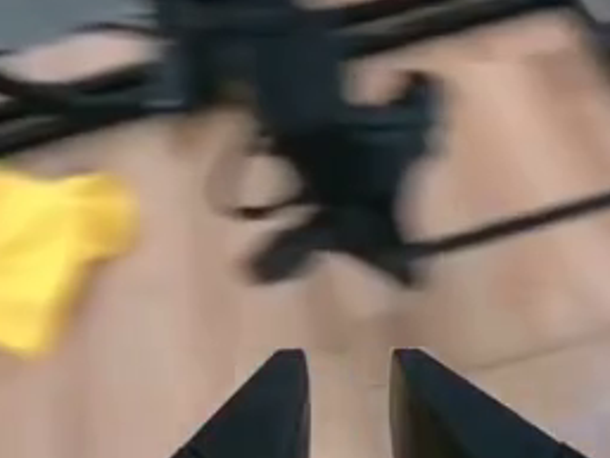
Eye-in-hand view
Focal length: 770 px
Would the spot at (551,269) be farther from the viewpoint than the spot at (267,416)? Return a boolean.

true

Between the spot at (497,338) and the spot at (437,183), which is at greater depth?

the spot at (437,183)

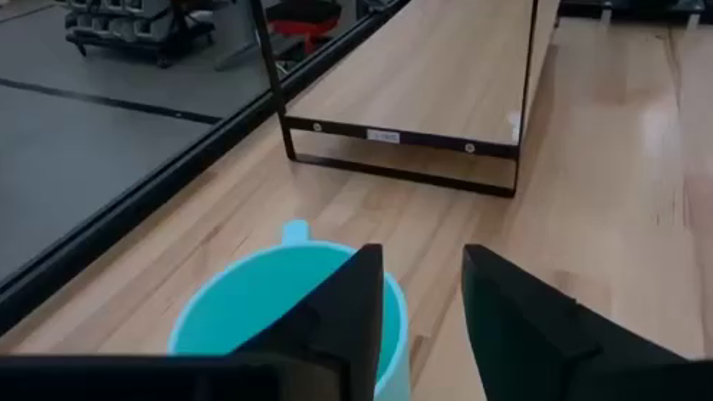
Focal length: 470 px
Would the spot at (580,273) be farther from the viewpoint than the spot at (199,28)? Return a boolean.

false

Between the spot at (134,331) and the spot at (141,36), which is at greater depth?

the spot at (141,36)

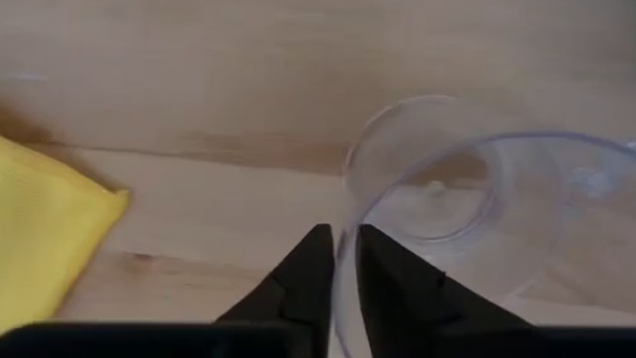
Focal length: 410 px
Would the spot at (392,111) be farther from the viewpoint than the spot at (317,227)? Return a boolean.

true

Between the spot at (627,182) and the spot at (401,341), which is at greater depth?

the spot at (627,182)

